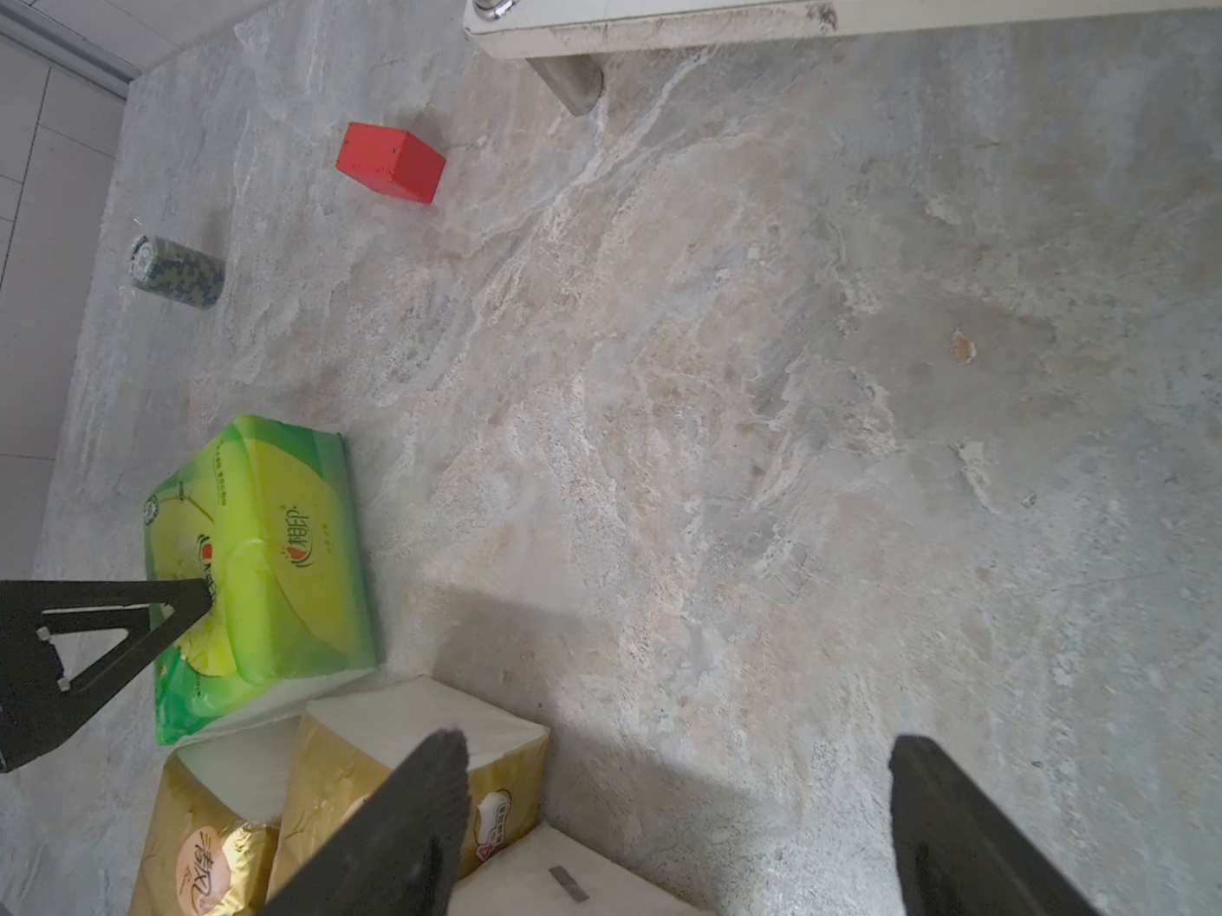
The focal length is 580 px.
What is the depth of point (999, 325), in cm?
20.8
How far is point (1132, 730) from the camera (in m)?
0.175
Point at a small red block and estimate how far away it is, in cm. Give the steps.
Location: (385, 159)
Edges: (343, 145), (440, 177)
Size in the image = √((440 - 343)² + (177 - 145)²) = 102 px
Real size ≈ 6.4 cm
Depth = focal length × real size / size in the image = 580 × 6.4 / 102 = 36.4 cm
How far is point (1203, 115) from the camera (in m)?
0.190
